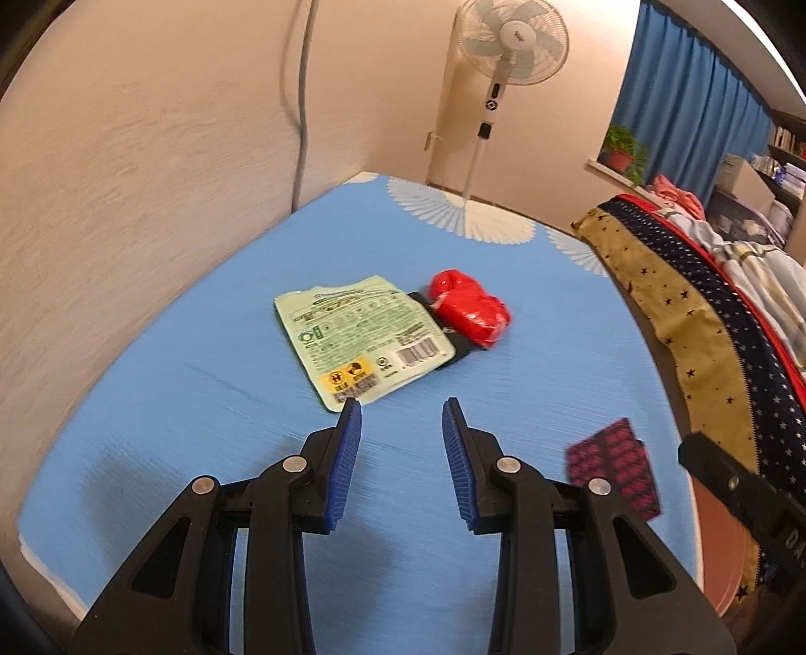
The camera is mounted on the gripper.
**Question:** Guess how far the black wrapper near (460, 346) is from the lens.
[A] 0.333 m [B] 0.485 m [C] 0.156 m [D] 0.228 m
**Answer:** [D]

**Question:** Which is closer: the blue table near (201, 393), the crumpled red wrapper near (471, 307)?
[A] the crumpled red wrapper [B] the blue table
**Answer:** [B]

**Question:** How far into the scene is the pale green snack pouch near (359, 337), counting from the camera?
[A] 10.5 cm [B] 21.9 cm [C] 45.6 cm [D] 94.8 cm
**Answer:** [B]

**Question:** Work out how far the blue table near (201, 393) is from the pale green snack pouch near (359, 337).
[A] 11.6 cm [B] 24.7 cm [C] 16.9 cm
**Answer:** [A]

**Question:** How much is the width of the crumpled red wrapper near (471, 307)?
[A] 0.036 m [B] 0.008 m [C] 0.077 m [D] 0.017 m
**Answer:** [C]

